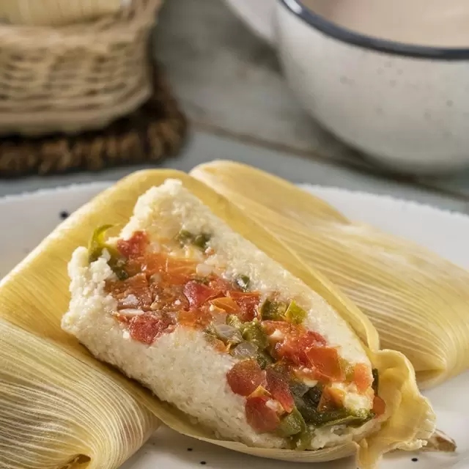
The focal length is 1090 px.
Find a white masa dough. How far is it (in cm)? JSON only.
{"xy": [187, 346], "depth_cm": 32.6}
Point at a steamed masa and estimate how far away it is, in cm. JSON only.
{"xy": [220, 329], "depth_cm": 33.0}
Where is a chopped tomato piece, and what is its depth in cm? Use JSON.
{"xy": [149, 327], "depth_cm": 33.0}
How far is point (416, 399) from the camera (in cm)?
32.1
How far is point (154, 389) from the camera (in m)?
0.34
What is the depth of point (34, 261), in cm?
36.5
